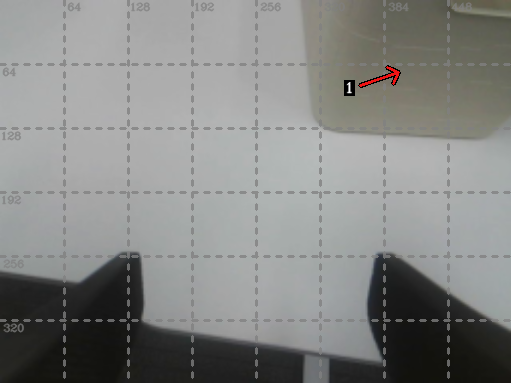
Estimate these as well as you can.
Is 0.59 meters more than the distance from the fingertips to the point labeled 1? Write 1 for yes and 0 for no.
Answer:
1
